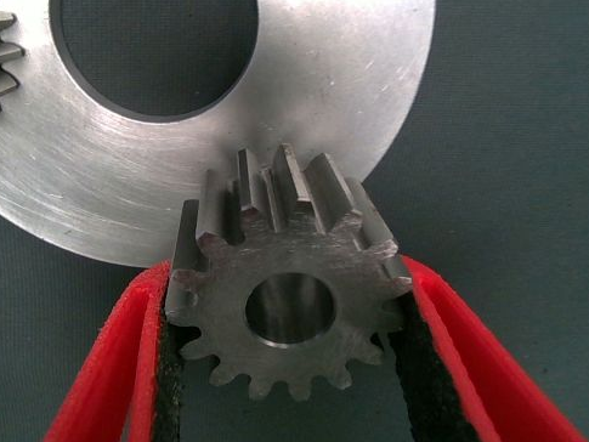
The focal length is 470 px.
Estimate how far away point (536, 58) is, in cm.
12.4
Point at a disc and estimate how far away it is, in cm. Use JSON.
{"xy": [96, 179], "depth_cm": 12.4}
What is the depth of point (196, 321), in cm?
7.8
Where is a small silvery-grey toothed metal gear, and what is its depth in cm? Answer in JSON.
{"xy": [290, 255], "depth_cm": 7.5}
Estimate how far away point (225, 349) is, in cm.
8.1
